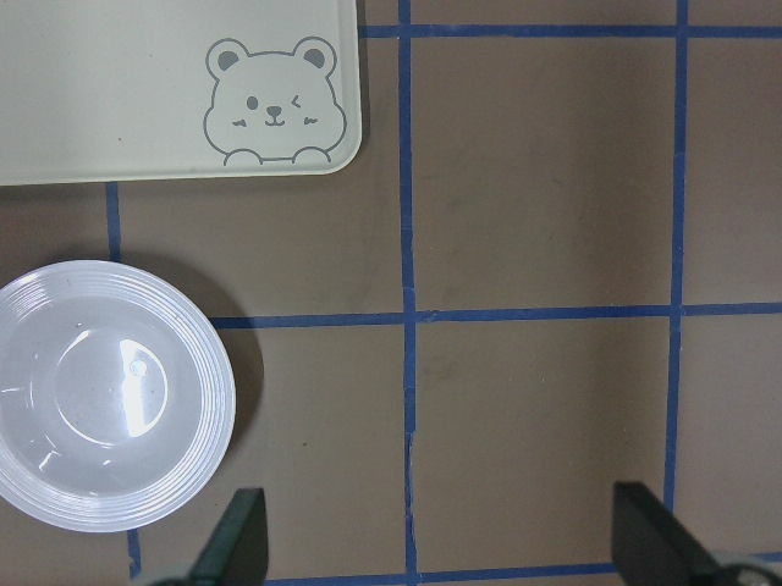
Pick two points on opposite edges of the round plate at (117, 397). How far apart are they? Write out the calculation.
Real size: about 22.2 cm
Edges: (117, 264), (117, 530)
Apparent size = 530 - 264 = 266 px
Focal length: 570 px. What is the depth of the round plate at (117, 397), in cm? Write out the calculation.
Distance from the camera = focal length * real size / apparent size = 570 * 22.2 / 266 = 47.6 cm
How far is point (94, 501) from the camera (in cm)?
47.0
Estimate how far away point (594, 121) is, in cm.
48.2
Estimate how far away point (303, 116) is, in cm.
46.6
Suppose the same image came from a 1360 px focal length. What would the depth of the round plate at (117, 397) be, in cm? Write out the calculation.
Distance from the camera = focal length * real size / apparent size = 1360 * 22.2 / 266 = 113.5 cm
